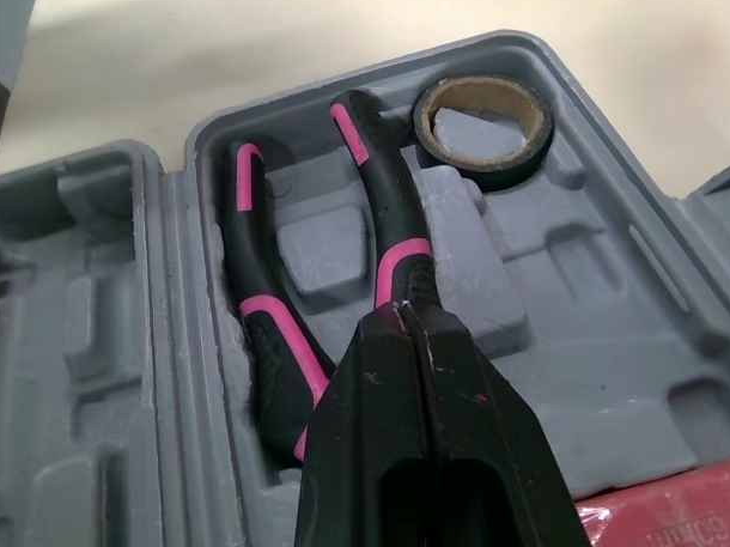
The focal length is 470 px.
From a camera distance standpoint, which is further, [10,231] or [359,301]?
[10,231]

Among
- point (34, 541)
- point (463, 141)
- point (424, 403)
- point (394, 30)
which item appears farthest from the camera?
point (394, 30)

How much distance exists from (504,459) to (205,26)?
0.208m

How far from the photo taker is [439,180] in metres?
0.133

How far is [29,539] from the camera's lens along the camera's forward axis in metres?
0.100

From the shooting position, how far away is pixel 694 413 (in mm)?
102

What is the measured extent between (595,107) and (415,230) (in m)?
0.067

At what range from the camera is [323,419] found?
63 millimetres

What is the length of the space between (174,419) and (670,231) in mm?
125

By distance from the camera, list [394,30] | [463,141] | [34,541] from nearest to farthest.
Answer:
[34,541] < [463,141] < [394,30]

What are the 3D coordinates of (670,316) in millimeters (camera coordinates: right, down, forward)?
(72, 10, 110)

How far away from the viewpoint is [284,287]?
12.6 cm

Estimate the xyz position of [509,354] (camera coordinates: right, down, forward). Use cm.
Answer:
(3.5, 2.0, 11.4)

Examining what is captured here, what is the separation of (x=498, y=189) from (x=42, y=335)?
0.134 metres

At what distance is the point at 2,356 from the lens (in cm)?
12.6

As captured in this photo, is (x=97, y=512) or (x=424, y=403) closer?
(x=424, y=403)

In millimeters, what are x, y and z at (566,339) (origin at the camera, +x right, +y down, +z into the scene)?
(49, 16, 113)

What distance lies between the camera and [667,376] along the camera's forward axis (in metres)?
0.106

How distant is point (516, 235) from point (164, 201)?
0.100 m

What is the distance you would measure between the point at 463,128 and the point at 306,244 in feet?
0.199

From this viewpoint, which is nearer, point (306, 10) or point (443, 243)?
point (443, 243)

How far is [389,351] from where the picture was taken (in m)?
0.071

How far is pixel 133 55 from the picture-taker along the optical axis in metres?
0.194
